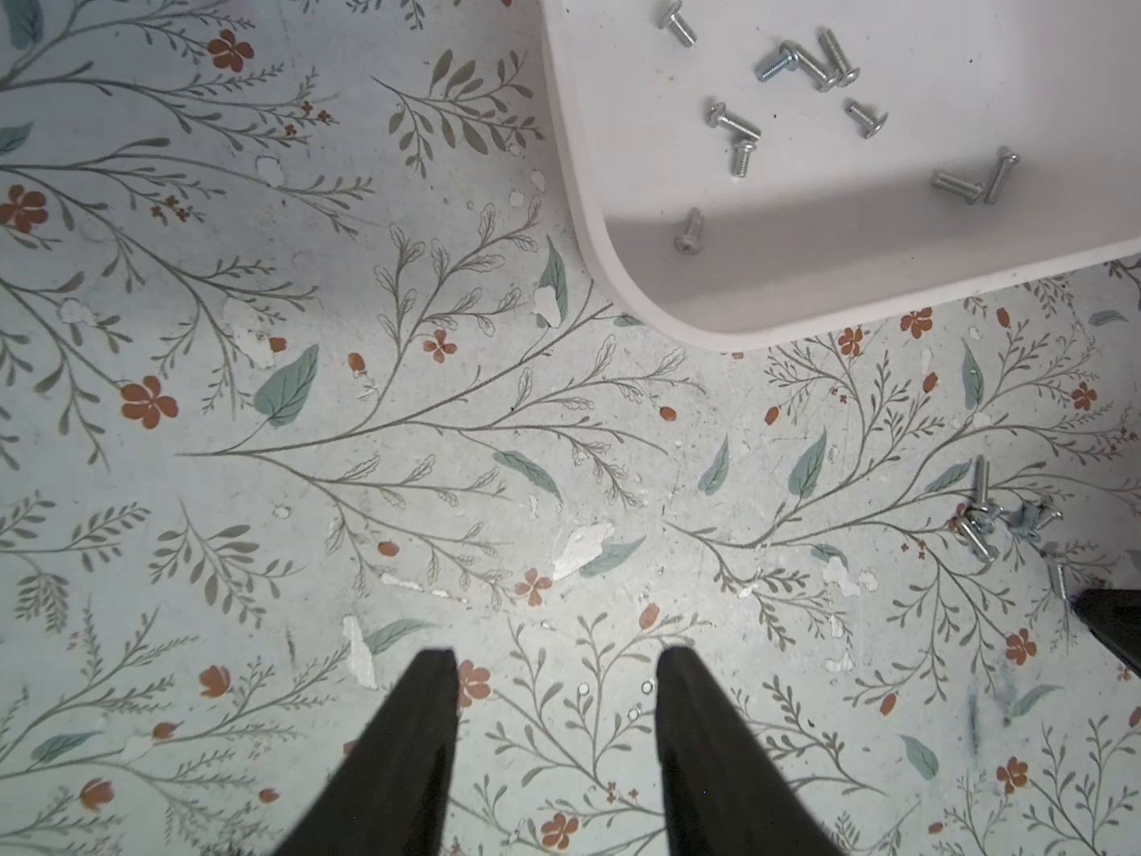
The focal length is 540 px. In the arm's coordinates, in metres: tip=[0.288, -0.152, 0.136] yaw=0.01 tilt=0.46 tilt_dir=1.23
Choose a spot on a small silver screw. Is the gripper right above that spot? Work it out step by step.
Small silver screw: at (669, 21)
Where the gripper would land: (517, 487)
Offset right in the picture ≈ 0.064 m
Offset up in the picture ≈ 0.181 m
Picture right, in the arm's axes = (cos(yaw), sin(yaw)) = (cos(0.01), sin(0.01)) = (1.000, 0.010)
Picture up, in the arm's axes = (-sin(yaw), cos(yaw)) = (-0.010, 1.000)
Move = offset right * picture right + offset up * picture up = 0.064 * (1.000, 0.010) + 0.181 * (-0.010, 1.000) = (0.062, 0.182) m
New position = tip + move = (0.288, -0.152) + (0.062, 0.182) = (0.350, 0.030) m
Distance to move = sqrt(0.062^2 + 0.182^2) = 0.192 m
Lined up (within 0.02 m)? 0.192 >= 0.02, so no
